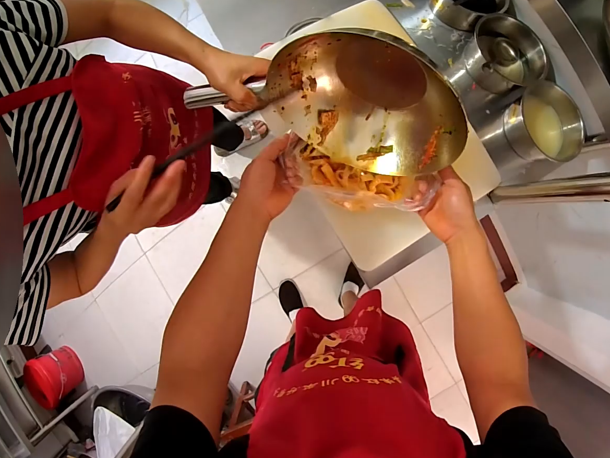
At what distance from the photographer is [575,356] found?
28.84 inches

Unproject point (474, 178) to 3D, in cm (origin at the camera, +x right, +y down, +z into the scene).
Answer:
(33.2, -10.6, 56.9)

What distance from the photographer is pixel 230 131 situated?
4.308 ft

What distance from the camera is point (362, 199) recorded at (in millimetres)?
495

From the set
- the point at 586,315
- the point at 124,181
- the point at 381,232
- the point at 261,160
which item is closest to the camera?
the point at 124,181

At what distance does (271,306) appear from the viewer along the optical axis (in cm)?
143.7

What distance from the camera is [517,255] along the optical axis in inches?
44.49

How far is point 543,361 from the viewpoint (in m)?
0.969

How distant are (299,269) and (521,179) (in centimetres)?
99.7

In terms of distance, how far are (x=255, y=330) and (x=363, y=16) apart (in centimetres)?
130.6

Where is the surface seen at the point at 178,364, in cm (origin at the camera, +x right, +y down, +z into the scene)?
(-14.9, 14.6, 31.9)

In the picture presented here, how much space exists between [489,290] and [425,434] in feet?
0.679

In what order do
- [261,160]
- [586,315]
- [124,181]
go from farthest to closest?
[586,315] → [261,160] → [124,181]

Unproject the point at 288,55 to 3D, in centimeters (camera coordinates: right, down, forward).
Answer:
(-2.8, -20.1, 33.5)

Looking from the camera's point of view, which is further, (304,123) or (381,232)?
(381,232)

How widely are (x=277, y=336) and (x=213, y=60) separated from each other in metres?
1.244

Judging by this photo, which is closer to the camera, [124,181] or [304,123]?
[124,181]

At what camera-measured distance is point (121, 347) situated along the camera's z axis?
1605 mm

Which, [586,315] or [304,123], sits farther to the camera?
[586,315]

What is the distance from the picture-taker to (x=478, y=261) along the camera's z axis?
1.267 ft

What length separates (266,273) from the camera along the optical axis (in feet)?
4.738

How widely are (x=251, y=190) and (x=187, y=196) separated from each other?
0.398m

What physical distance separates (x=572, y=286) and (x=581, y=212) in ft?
0.987
